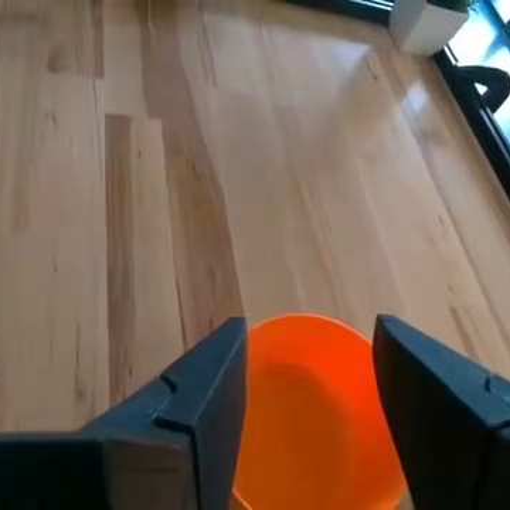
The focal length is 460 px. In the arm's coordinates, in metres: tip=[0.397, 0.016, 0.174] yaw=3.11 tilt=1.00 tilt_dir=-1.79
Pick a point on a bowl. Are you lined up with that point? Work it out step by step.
Bowl: at (306, 404)
Where the gripper would land if lowered straight down: (199, 471)
Offset right in the image ≈ 0.064 m
Offset up in the image ≈ 0.042 m
Image right, in the arm's axes = (cos(yaw), sin(yaw)) = (cos(3.11), sin(3.11)) = (-1.000, 0.032)
Image up, in the arm's axes = (-sin(yaw), cos(yaw)) = (-0.032, -1.000)
Move = offset right × image right + offset up × image up = 0.064 × (-1.000, 0.032) + 0.042 × (-0.032, -1.000) = (-0.065, -0.040) m
Target = tip + move = (0.397, 0.016) + (-0.065, -0.040) = (0.332, -0.024) m
Distance to move = √((-0.065)² + (-0.040)²) = 0.076 m
Lined up (within 0.02 m)? 0.076 ≥ 0.02, so no
